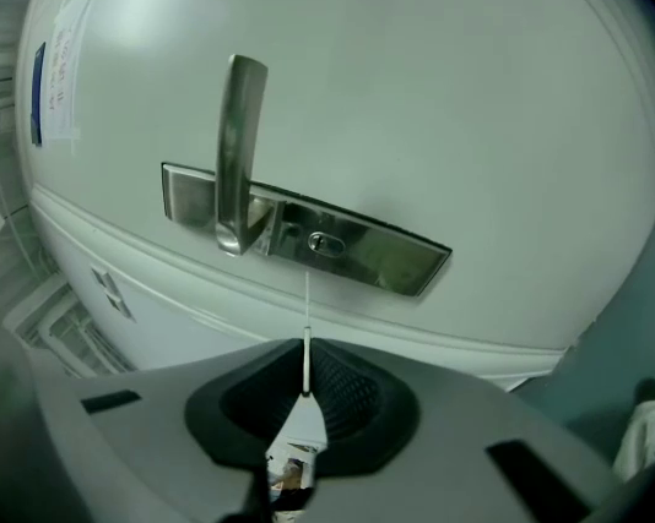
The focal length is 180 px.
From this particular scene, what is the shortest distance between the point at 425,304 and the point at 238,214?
0.760 feet

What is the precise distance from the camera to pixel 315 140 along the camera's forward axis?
13.1 centimetres

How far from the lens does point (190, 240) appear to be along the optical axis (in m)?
0.20

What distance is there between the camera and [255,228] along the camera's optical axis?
5.95 inches

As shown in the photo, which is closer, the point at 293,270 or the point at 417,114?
the point at 417,114

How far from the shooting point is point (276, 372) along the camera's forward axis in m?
0.08

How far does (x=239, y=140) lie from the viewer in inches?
3.30

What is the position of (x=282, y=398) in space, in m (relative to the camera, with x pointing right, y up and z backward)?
(-0.022, -0.074, -0.086)

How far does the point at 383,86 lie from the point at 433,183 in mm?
88

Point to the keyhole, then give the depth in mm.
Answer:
[325, 245], 175 mm

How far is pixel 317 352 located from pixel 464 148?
189mm

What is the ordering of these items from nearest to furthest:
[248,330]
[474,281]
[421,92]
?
[421,92] → [474,281] → [248,330]

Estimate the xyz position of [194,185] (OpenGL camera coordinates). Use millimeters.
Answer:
(-129, 73, -145)

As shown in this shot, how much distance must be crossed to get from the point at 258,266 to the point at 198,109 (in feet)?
0.58

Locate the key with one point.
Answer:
(307, 336)

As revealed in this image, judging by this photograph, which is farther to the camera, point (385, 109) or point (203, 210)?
point (203, 210)

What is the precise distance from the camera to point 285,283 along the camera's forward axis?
0.726 feet

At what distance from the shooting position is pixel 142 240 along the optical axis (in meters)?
0.21

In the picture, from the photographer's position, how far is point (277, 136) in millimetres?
130
